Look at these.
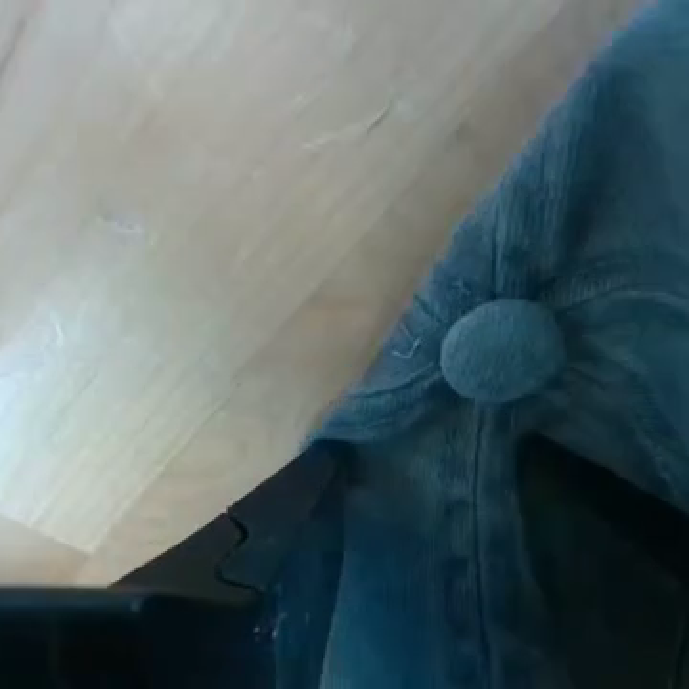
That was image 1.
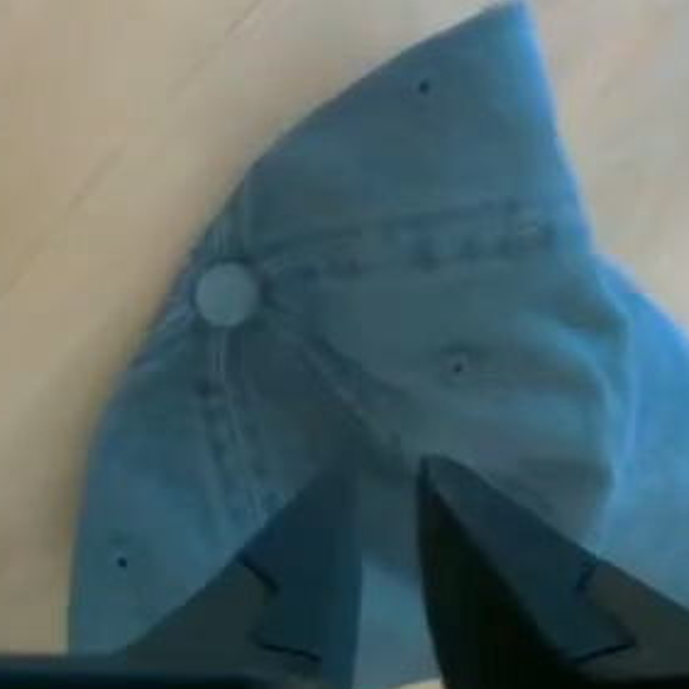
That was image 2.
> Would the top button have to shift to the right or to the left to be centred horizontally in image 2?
Right
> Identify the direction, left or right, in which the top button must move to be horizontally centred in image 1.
Left
